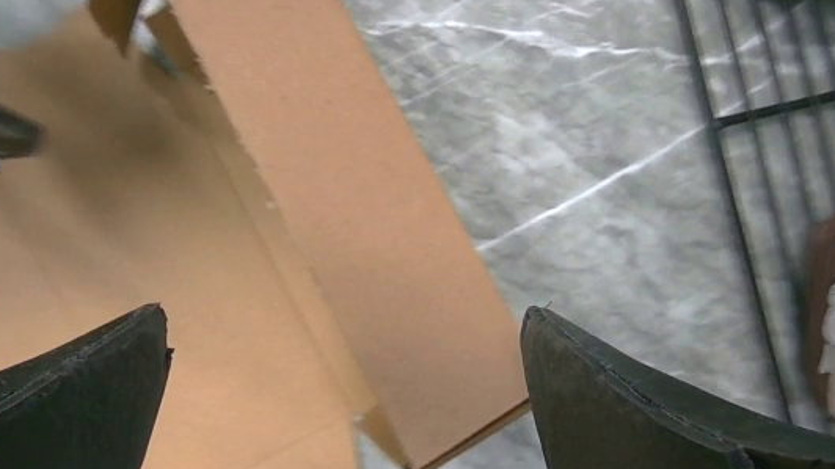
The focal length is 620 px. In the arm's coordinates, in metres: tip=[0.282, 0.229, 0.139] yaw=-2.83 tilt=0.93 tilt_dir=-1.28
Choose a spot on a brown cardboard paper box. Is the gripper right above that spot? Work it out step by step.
Brown cardboard paper box: at (170, 162)
Spot straight below the gripper: (344, 313)
Gap right in the picture ≈ -0.080 m
Gap up in the picture ≈ 0.061 m
Picture right, in the arm's axes = (cos(yaw), sin(yaw)) = (cos(-2.83), sin(-2.83)) = (-0.952, -0.307)
Picture up, in the arm's axes = (-sin(yaw), cos(yaw)) = (0.307, -0.952)
Move = gap right * picture right + gap up * picture up = -0.080 * (-0.952, -0.307) + 0.061 * (0.307, -0.952) = (0.095, -0.034) m
New position = tip + move = (0.282, 0.229) + (0.095, -0.034) = (0.377, 0.195) m
Length of the move = sqrt(0.095^2 + (-0.034)^2) = 0.101 m
Lined up (within 0.02 m)? 0.101 >= 0.02, so no
